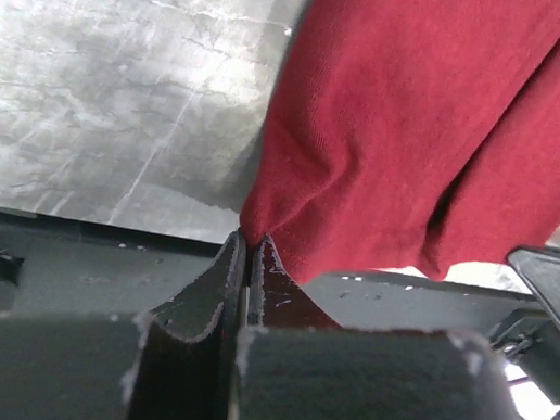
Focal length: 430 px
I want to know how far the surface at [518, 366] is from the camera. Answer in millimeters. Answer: Somewhere near 470 millimeters.
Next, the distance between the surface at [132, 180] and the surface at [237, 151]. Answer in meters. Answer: Looks like 0.034 meters.
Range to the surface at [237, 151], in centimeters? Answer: Around 13.9 centimeters.
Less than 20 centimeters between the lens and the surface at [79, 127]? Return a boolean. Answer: true
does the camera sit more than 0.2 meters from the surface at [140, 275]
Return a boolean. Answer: false
